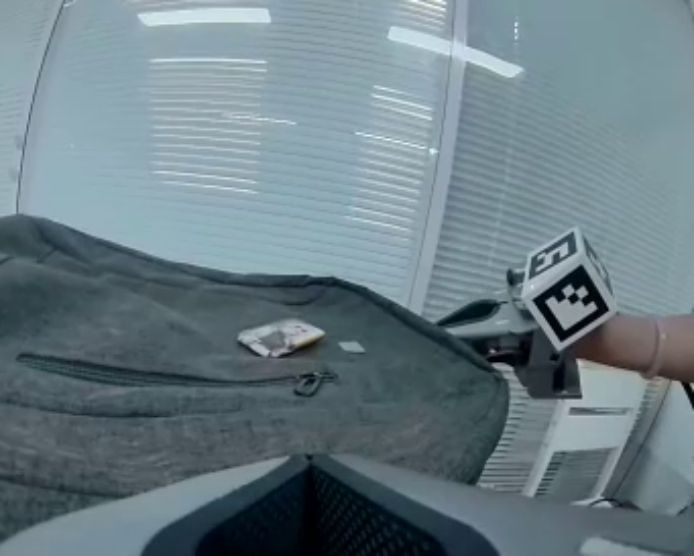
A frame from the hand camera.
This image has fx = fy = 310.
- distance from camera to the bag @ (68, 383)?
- Approx. 3.5 inches
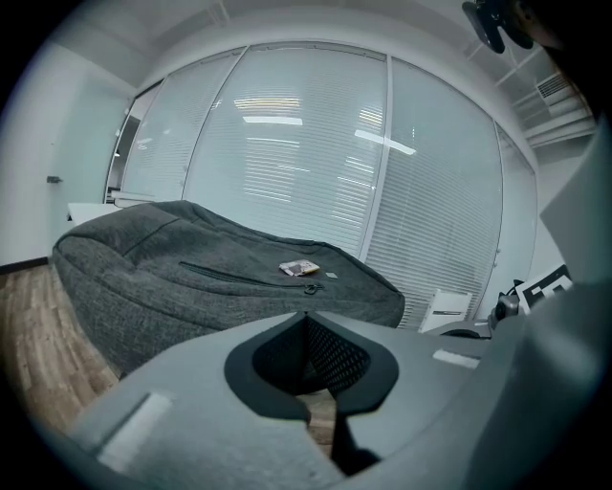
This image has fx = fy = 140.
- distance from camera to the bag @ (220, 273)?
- Approx. 5.3 inches
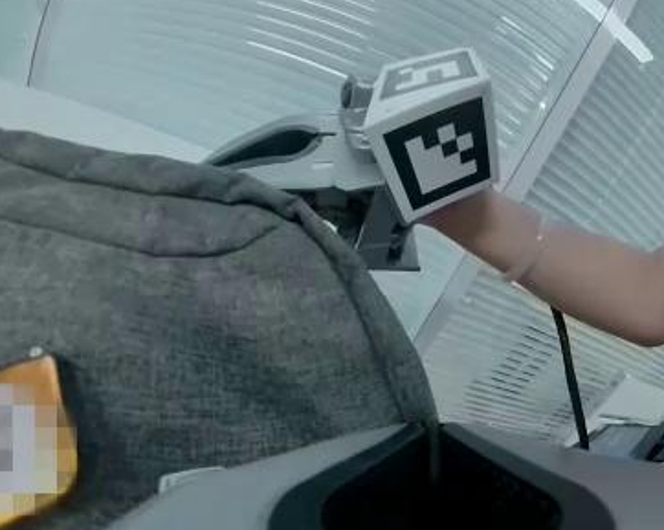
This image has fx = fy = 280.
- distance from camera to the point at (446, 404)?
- Approx. 22.4 inches
